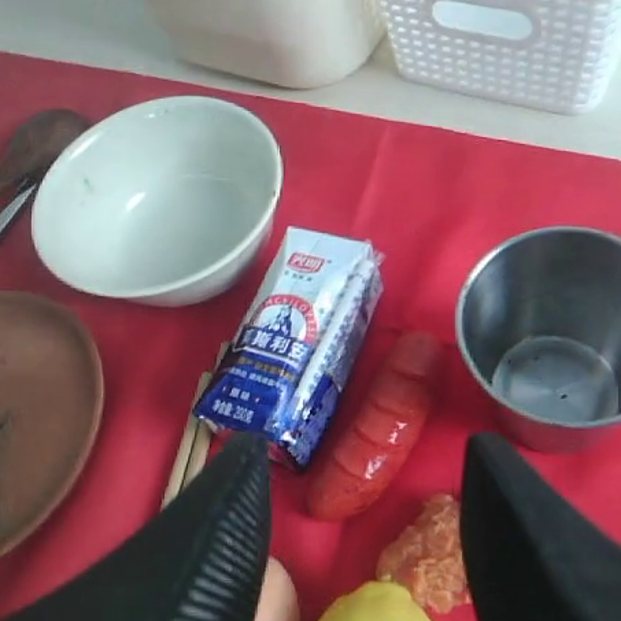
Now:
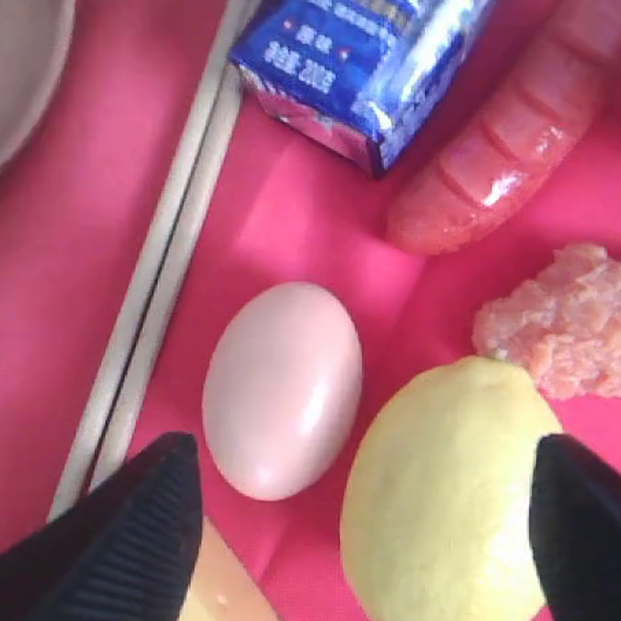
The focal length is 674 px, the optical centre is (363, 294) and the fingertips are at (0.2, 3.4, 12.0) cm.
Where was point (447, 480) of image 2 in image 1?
out of view
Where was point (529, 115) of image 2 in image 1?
[381, 417]
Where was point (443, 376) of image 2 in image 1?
[346, 599]
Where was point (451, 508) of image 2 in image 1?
out of view
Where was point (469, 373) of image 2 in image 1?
[361, 592]
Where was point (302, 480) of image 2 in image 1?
out of view
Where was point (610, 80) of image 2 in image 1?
[429, 387]
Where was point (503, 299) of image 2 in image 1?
[394, 542]
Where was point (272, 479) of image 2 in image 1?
out of view
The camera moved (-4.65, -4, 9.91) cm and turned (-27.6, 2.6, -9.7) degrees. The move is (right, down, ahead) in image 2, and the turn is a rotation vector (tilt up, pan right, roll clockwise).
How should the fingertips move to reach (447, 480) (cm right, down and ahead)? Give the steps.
In image 1: out of view, so can't triangulate
Estimated depth ~ 15.2 cm
Right of the camera = (x - centre x) * depth / focal length = (447 - 363) * 15.2 / 674 = 1.9 cm
Down from the camera = (y - centre y) * depth / focal length = (480 - 294) * 15.2 / 674 = 4.2 cm
Offset = (right, down, depth) - fingertips = (1.9, 4.2, 15.2) - (0.2, 3.4, 12.0) = (1.7, 0.8, 3.2) cm
Between the fingers? no
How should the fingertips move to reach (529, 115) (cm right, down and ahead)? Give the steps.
In image 1: (381, 417)
Lens distortion: small
With the camera's turn undone = (381, 417) rotated by (27.6, -2.6, 9.7) degrees = (357, 85)
Disparity in x = 357 - 529 = -172 px
Pixels from centre = 357 - 363 = -6 px
Depth = (focal length * move right - pixels from centre * move ahead) / disparity = (674 * (-4.65) - (-6) * 9.91) / (-172) = (-3134.1 - (-59.46)) / (-172) = -3074.64 / (-172) = 17.9 cm
Right of the camera = (x - centre x) * depth / focal length = (529 - 363) * 17.9 / 674 = 4.4 cm
Down from the camera = (y - centre y) * depth / focal length = (115 - 294) * 17.9 / 674 = -4.8 cm
Offset = (right, down, depth) - fingertips = (4.4, -4.8, 17.9) - (0.2, 3.4, 12.0) = (4.2, -8.2, 5.9) cm
Between the fingers? no
